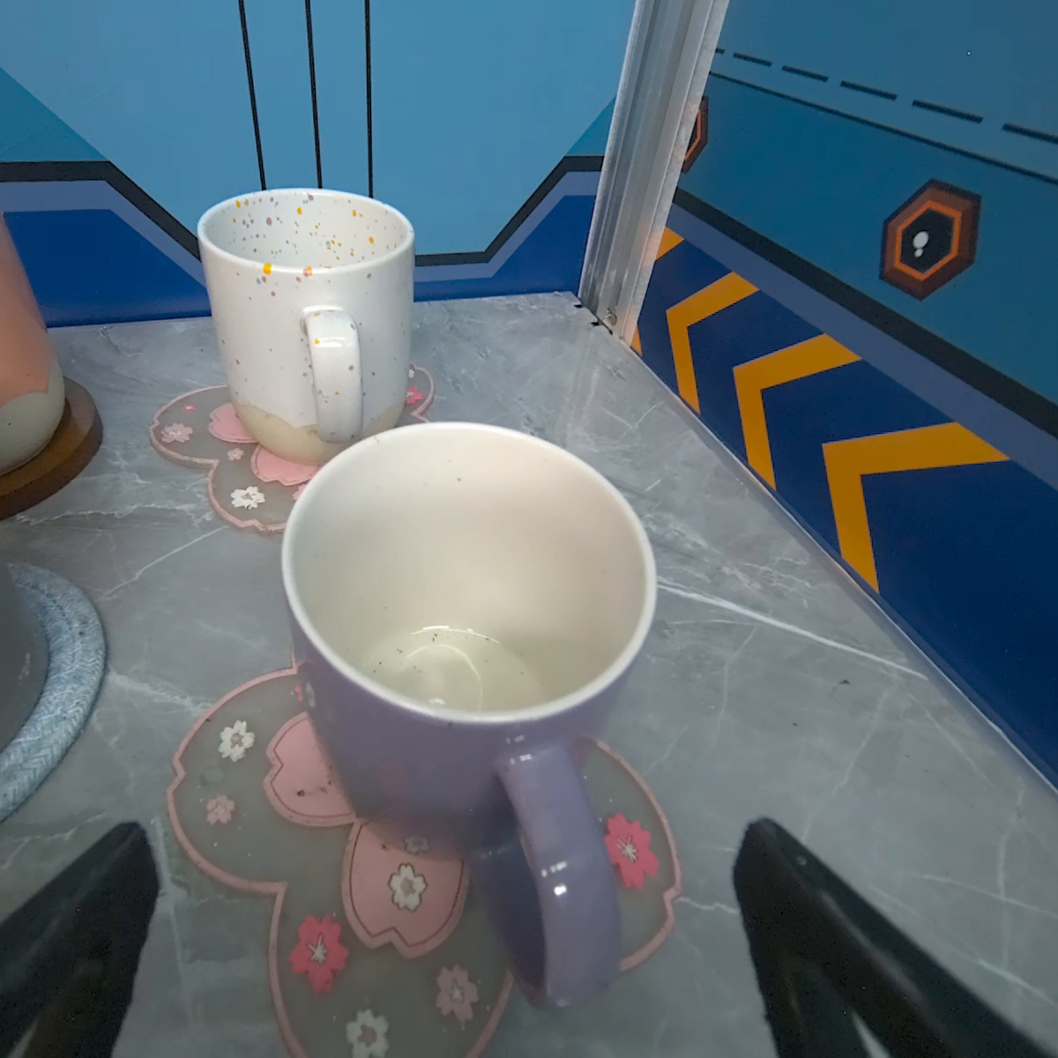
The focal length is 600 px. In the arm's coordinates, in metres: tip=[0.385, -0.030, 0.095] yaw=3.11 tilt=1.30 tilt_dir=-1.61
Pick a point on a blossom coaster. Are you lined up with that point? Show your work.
Blossom coaster: pixel (390, 967)
Going straight down, the gripper lands at: (420, 989)
Error right in the image ≈ -0.008 m
Error up in the image ≈ 0.004 m
Image right, in the arm's axes = (cos(yaw), sin(yaw)) = (cos(3.11), sin(3.11)) = (-1.000, 0.032)
Image up, in the arm's axes = (-sin(yaw), cos(yaw)) = (-0.032, -1.000)
Move = error right · image right + error up · image up = -0.008 · (-1.000, 0.032) + 0.004 · (-0.032, -1.000) = (0.008, -0.004) m
Target = tip + move = (0.385, -0.030) + (0.008, -0.004) = (0.393, -0.034) m
Length of the move = √(0.008² + (-0.004)²) = 0.009 m
Lined up (within 0.02 m)? 0.009 < 0.02, so yes
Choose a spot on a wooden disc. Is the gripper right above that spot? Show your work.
Wooden disc: pixel (8, 494)
Going straight down, the gripper lands at: (420, 989)
Error right in the image ≈ -0.180 m
Error up in the image ≈ 0.159 m
Image right, in the arm's axes = (cos(yaw), sin(yaw)) = (cos(3.11), sin(3.11)) = (-1.000, 0.032)
Image up, in the arm's axes = (-sin(yaw), cos(yaw)) = (-0.032, -1.000)
Move = error right · image right + error up · image up = -0.180 · (-1.000, 0.032) + 0.159 · (-0.032, -1.000) = (0.175, -0.165) m
Target = tip + move = (0.385, -0.030) + (0.175, -0.165) = (0.560, -0.195) m
Length of the move = √(0.175² + (-0.165)²) = 0.241 m
Lined up (within 0.02 m)? 0.241 ≥ 0.02, so no
